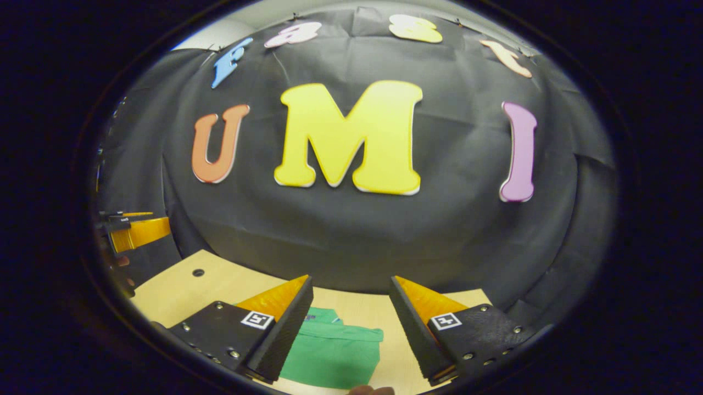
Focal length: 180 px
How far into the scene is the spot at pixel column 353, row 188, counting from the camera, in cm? 38.6 cm
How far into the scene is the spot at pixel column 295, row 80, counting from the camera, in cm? 35.4 cm
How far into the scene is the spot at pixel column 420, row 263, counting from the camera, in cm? 40.7 cm
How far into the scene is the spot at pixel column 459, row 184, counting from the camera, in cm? 33.9 cm
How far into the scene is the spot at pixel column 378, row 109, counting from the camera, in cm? 34.0 cm
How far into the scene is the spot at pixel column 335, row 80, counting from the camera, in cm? 34.2 cm
